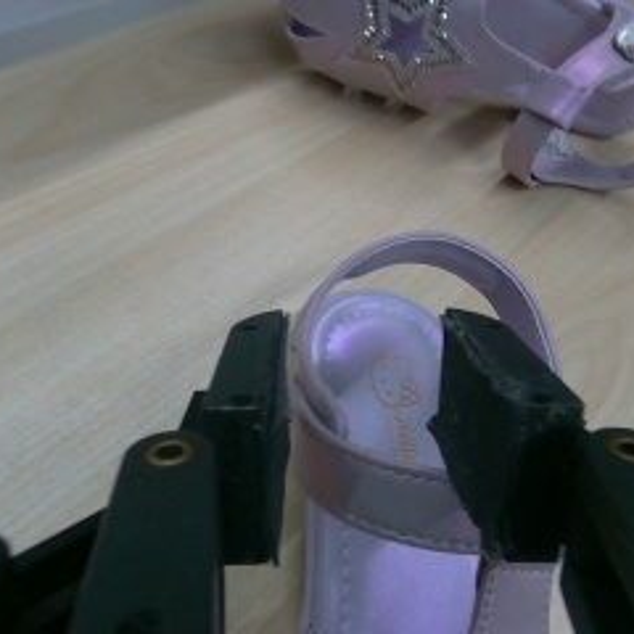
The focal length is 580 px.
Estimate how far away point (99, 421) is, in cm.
15.3
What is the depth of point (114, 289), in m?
0.174
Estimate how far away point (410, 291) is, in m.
0.201
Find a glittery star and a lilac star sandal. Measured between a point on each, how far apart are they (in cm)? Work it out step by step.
Glittery star: at (408, 46), depth ~ 20.7 cm
Lilac star sandal: at (585, 62), depth ~ 20.3 cm
Gap in the image plane ~ 6.3 cm
Depth gap = 20.7 - 20.3 = 0.4 cm
Total distance = sqrt(gap in the image plane**2 + depth gap**2) = sqrt(6.3**2 + 0.4**2) = 6.3 cm
